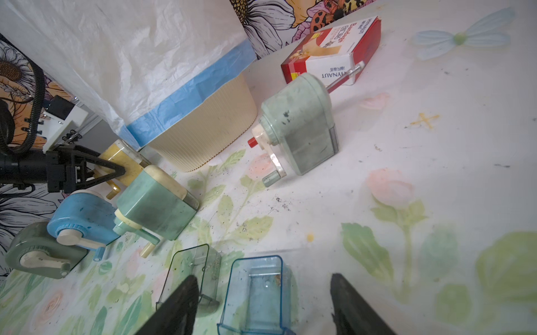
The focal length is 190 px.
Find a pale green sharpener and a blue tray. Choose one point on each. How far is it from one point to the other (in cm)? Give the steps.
Pale green sharpener: at (299, 130), depth ~ 18.5 cm
Blue tray: at (258, 292), depth ~ 17.3 cm
Gap in the image plane ~ 14.7 cm
Depth gap = 18.5 - 17.3 = 1.2 cm
Distance = sqrt(gap in the image plane**2 + depth gap**2) = sqrt(14.7**2 + 1.2**2) = 14.7 cm
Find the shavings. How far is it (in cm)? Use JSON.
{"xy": [281, 199], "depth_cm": 22.1}
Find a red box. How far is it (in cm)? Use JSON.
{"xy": [333, 50], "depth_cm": 29.1}
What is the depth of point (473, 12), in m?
0.269
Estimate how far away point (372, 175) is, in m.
0.191
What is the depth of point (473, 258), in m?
0.127
